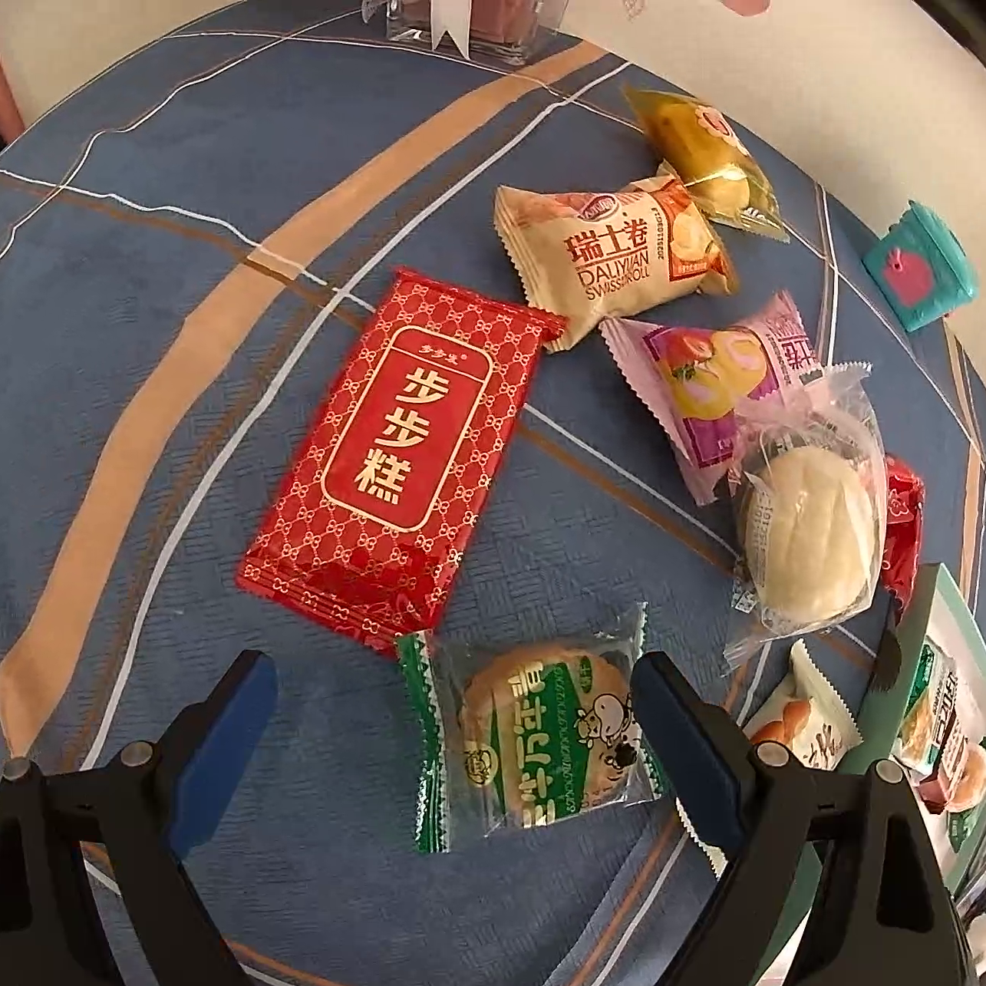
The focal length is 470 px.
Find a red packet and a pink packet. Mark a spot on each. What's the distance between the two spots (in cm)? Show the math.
Red packet: pixel (361, 542), depth ≈ 12.7 cm
Pink packet: pixel (689, 375), depth ≈ 12.8 cm
Difference across the image ≈ 11.1 cm
Depth difference = 12.8 - 12.7 = 0.1 cm
Distance = √(difference across the image² + depth difference²) = √(11.1² + 0.1²) = 11.1 cm
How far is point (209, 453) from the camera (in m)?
0.133
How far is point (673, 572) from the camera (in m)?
0.145
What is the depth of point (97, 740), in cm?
11.1
